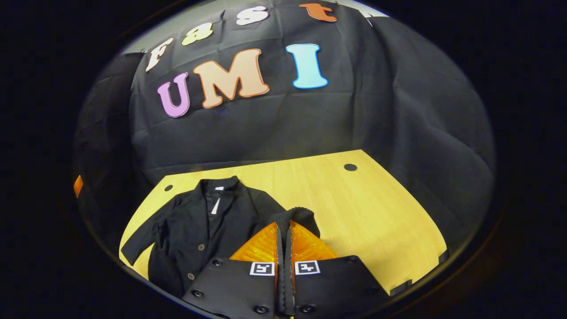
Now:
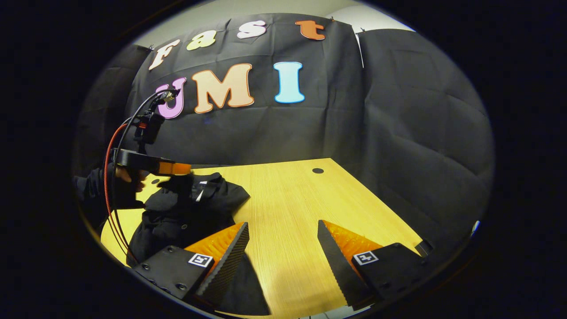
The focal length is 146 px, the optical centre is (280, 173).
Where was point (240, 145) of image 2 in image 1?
[258, 139]
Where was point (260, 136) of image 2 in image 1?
[281, 127]
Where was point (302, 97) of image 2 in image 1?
[325, 81]
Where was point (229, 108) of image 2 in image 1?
[241, 98]
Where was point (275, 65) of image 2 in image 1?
[288, 48]
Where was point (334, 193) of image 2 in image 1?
[371, 199]
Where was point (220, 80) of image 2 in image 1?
[227, 70]
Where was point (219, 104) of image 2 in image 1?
[230, 96]
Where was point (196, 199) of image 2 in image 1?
[212, 211]
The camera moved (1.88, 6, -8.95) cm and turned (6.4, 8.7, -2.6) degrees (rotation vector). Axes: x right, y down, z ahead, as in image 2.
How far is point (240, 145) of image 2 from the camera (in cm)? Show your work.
In image 1: (258, 139)
Lens distortion: too large to triangulate
Depth by eye ≈ 81.2 cm
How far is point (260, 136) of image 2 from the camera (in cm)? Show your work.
In image 1: (281, 127)
Lens distortion: too large to triangulate
Depth by eye ≈ 78.8 cm
